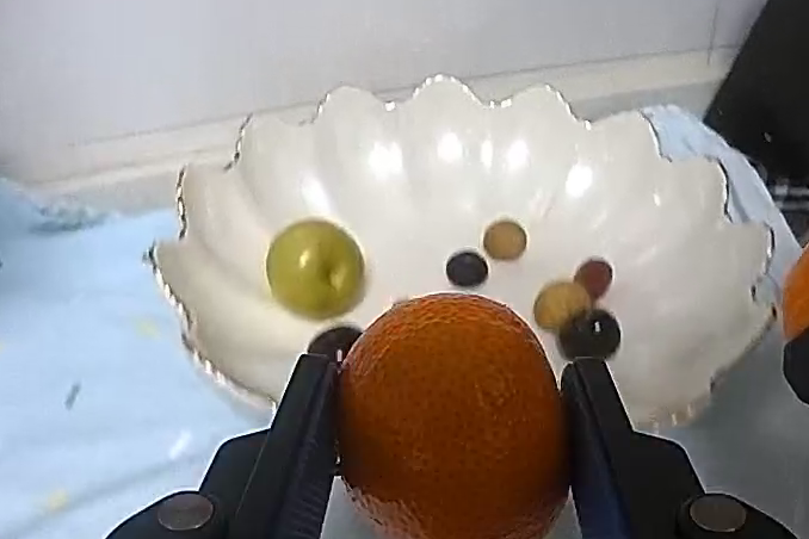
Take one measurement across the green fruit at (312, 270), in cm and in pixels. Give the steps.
True size ≈ 4.7 cm
Endpoints: (265, 270), (364, 270)
Size in the image = 364 − 265 = 99 px
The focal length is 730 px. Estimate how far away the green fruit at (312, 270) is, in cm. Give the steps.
Depth = focal length × true size / size in the image = 730 × 4.7 / 99 = 34.7 cm
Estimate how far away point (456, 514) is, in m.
0.09
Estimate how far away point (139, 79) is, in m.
0.39
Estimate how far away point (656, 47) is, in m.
0.53
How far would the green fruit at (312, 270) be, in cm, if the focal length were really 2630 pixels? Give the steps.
Depth = focal length × true size / size in the image = 2630 × 4.7 / 99 = 124.9 cm
